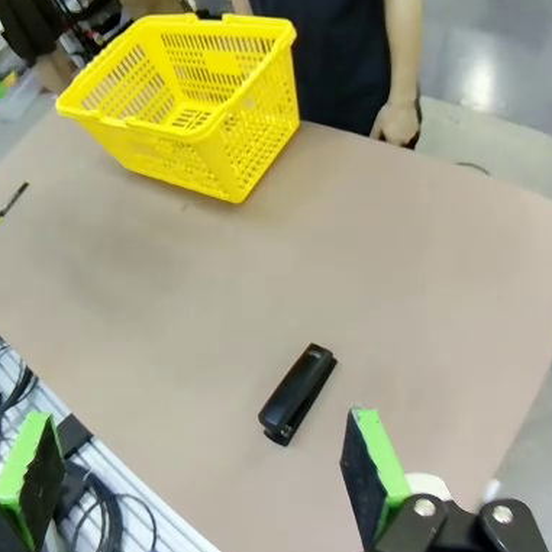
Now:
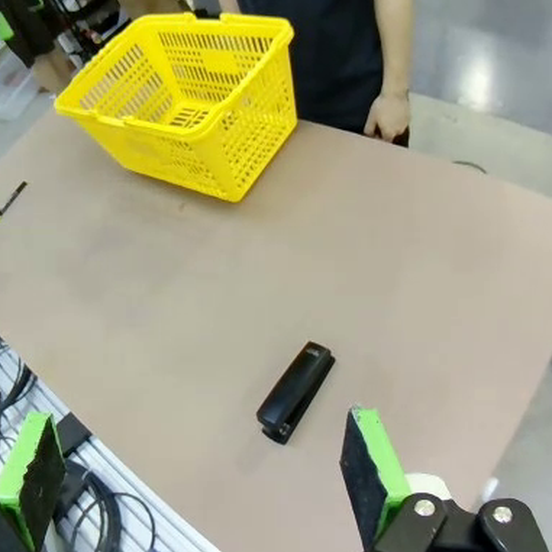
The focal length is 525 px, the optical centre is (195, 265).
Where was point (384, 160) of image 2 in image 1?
[387, 161]
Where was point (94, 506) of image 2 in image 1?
[96, 507]
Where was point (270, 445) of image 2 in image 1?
[271, 447]
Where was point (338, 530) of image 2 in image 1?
[337, 531]
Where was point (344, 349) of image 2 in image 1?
[345, 351]
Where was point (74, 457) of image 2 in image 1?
[75, 458]
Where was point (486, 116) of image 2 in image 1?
[488, 117]
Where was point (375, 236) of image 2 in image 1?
[377, 238]
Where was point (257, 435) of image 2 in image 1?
[258, 437]
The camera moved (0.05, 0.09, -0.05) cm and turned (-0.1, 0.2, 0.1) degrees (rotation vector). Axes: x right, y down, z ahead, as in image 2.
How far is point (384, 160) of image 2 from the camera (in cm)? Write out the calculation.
In image 1: (387, 161)
Lens distortion: too large to triangulate
Depth ~ 73.6 cm
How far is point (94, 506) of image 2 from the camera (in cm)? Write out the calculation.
In image 1: (96, 507)
Lens distortion: too large to triangulate
Depth ~ 77.0 cm
